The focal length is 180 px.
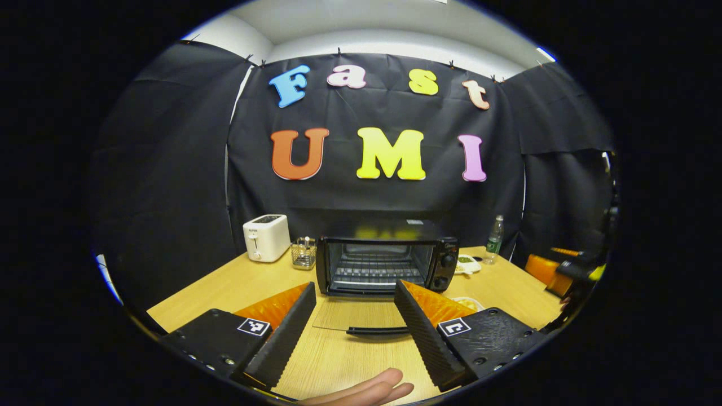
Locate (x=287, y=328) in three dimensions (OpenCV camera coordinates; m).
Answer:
(-0.041, 0.080, 0.075)

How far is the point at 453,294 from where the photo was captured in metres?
0.38

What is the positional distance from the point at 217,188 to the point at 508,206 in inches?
61.26

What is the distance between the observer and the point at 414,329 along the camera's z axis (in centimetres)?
8.6

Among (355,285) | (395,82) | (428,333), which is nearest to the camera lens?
(428,333)

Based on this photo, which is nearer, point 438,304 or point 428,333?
point 428,333

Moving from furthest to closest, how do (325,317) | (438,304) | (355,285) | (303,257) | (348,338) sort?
1. (303,257)
2. (355,285)
3. (325,317)
4. (348,338)
5. (438,304)

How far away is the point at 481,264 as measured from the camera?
0.52m

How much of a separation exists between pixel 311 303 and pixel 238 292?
1.293 feet

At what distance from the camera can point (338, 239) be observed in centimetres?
36.3

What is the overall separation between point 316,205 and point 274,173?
27.1 centimetres

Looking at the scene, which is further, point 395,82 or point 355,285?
point 395,82

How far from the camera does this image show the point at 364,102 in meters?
0.74

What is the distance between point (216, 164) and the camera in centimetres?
69.2

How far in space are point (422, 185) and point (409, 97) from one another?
0.52 metres

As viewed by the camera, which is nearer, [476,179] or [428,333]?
[428,333]

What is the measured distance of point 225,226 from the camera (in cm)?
77.5

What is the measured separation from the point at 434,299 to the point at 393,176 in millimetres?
731

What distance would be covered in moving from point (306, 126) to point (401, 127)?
45.4 centimetres

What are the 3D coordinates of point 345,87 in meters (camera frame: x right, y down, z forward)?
(-0.065, -0.688, 0.725)

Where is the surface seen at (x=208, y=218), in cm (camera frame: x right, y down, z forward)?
(-74.8, 6.8, 66.7)

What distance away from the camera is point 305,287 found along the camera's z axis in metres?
0.13

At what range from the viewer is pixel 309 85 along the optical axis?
71.9cm
